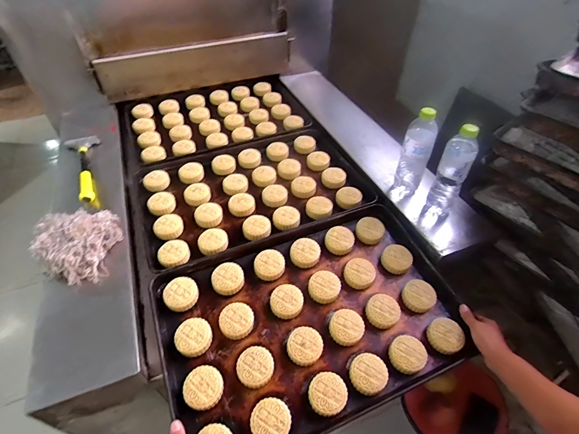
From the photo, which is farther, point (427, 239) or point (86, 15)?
point (86, 15)

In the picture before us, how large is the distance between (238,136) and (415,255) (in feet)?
2.191

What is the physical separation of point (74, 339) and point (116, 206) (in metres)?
0.361

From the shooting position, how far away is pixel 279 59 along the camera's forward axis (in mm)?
1311

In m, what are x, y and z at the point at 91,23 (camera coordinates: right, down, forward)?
(-0.622, -0.606, 1.034)

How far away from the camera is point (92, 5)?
1015mm

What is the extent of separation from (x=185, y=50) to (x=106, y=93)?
0.318m

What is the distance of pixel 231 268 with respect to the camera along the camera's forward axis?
2.383 ft

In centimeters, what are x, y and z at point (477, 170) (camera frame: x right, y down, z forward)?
(52.2, -13.0, 91.8)

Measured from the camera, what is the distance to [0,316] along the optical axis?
5.543ft

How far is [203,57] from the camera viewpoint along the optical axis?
122.2 centimetres

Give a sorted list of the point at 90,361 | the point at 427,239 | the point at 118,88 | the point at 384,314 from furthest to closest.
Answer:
1. the point at 118,88
2. the point at 427,239
3. the point at 384,314
4. the point at 90,361

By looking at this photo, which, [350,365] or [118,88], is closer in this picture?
[350,365]

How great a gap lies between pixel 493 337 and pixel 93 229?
0.843 meters

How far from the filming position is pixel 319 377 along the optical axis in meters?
0.598

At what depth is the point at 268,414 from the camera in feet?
1.827

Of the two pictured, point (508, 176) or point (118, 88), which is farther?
point (118, 88)

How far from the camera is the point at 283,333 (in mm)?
673

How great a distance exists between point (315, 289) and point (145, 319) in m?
0.362

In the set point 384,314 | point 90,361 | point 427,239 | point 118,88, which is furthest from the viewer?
point 118,88

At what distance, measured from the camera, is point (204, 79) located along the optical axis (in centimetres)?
127.0

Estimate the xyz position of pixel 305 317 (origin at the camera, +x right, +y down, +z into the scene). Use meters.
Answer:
(0.033, 0.211, 0.692)

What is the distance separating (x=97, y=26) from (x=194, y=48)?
0.303 meters
